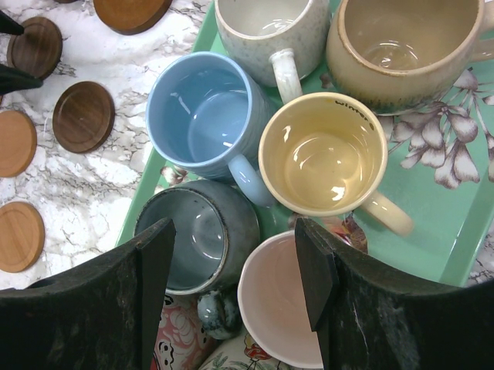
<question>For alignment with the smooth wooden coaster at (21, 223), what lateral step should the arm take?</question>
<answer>28.1 cm to the left</answer>
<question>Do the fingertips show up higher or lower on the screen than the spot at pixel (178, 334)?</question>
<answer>higher</answer>
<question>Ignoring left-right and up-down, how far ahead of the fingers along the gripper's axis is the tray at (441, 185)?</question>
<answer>approximately 8.3 cm</answer>
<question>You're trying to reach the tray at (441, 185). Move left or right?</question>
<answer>right</answer>
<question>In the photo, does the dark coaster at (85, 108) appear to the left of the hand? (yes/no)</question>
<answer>yes</answer>
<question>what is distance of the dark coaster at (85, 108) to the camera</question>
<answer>approximately 36.8 cm</answer>
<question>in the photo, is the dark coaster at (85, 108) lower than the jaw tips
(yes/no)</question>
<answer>no</answer>
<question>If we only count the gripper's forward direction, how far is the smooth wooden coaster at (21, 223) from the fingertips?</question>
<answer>approximately 13.1 cm</answer>
